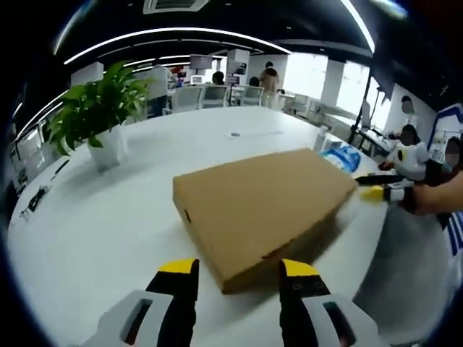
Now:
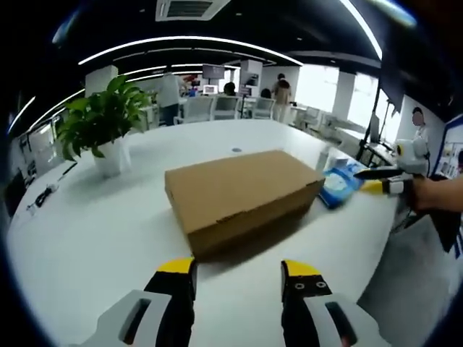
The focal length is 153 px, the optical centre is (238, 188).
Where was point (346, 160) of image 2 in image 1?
[340, 143]
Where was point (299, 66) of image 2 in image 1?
[287, 55]
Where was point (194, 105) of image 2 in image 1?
[183, 96]
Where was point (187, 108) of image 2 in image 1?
[176, 98]
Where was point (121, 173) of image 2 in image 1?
[119, 164]
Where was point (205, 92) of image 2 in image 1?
[192, 82]
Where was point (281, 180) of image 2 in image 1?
[291, 158]
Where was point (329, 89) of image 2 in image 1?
[318, 77]
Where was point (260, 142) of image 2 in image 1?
[256, 128]
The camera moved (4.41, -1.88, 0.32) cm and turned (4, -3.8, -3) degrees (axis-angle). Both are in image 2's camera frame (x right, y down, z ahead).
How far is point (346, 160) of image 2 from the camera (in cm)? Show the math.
In image 1: (340, 143)
Lens distortion: too large to triangulate
Estimated depth: about 53.1 cm
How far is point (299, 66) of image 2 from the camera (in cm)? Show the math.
In image 1: (287, 55)
Lens distortion: too large to triangulate
Estimated depth: about 386.4 cm
